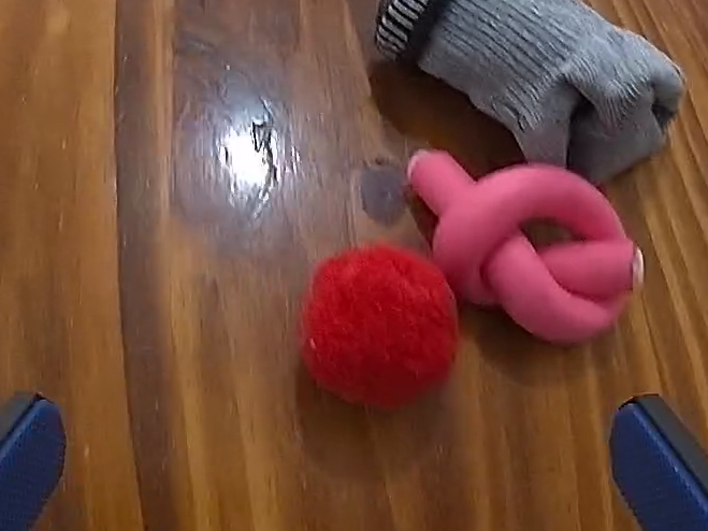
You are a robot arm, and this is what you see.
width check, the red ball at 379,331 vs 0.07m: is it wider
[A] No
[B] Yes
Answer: A
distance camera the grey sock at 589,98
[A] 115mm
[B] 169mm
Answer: B
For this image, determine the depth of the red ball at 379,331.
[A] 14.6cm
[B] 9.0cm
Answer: A
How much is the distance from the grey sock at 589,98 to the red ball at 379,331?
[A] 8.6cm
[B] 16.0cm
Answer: A
